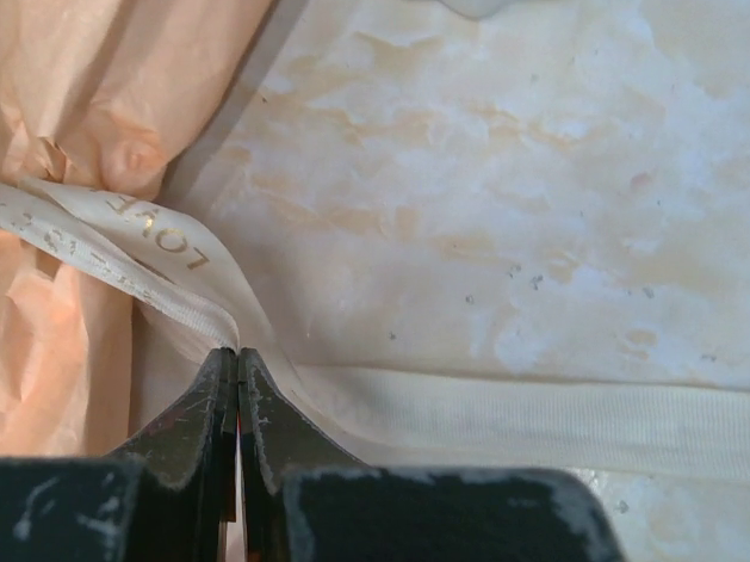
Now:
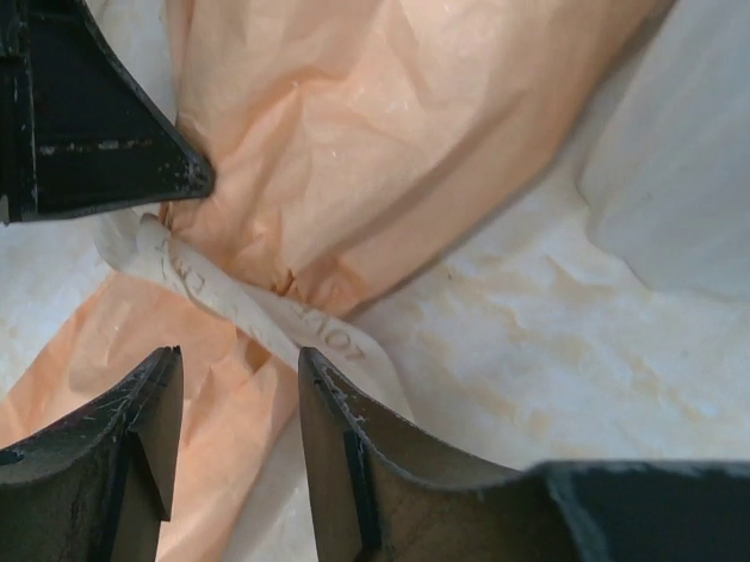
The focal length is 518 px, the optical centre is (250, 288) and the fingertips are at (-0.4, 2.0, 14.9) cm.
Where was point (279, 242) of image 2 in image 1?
[24, 113]
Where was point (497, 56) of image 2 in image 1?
out of view
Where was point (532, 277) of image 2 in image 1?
[350, 63]
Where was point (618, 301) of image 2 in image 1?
[447, 49]
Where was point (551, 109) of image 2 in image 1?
out of view
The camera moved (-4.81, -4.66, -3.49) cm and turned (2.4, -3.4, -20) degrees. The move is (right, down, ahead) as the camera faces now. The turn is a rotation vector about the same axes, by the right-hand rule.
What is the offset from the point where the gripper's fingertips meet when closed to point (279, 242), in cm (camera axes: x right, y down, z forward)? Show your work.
Same point in image 1: (24, 113)
Lens distortion: small
Corrected for the turn = (24, 113) rotated by (-2.4, 3.4, 20) degrees = (129, 81)
Shift in y = 81 − 242 = -161 px
Pixels from centre = 81 − 288 = -207 px
Depth = (focal length × move down − pixels from centre × move ahead) ÷ shift = (518 × (-4.66) − (-207) × (-3.49)) ÷ (-161) = (-2413.88 − 722.43) ÷ (-161) = -3136.31 ÷ (-161) = 19.5 cm
Right of the camera = (x − centre x) × depth ÷ focal length = (279 − 250) × 19.5 ÷ 518 = 1.1 cm
Down from the camera = (y − centre y) × depth ÷ focal length = (242 − 288) × 19.5 ÷ 518 = -1.7 cm
Offset = (right, down, depth) − fingertips = (1.1, -1.7, 19.5) − (-0.4, 2.0, 14.9) = (1.5, -3.7, 4.6) cm
Between the fingers? no
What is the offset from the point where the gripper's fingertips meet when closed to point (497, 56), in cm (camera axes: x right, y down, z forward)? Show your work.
Same point in image 1: out of view, so can't triangulate
Depth ≈ 14.7 cm
Right of the camera = (x − centre x) × depth ÷ focal length = (497 − 250) × 14.7 ÷ 518 = 7.0 cm
Down from the camera = (y − centre y) × depth ÷ focal length = (56 − 288) × 14.7 ÷ 518 = -6.6 cm
Offset = (right, down, depth) − fingertips = (7.0, -6.6, 14.7) − (-0.4, 2.0, 14.9) = (7.4, -8.6, -0.2) cm
Between the fingers? no
